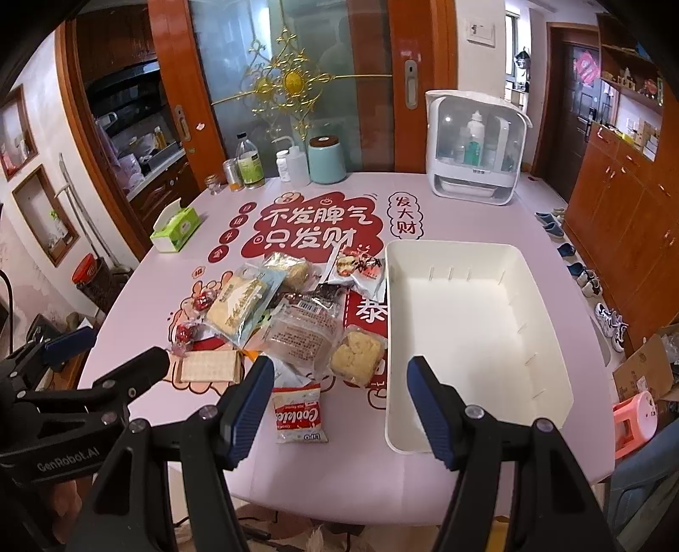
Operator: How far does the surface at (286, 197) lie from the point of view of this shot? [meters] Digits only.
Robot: 0.707
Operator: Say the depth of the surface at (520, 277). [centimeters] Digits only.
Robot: 35.7
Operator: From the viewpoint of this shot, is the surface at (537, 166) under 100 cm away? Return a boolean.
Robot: false
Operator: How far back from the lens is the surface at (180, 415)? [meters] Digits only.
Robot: 0.324
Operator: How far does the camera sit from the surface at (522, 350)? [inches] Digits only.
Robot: 13.0
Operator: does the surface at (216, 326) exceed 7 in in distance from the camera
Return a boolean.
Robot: true
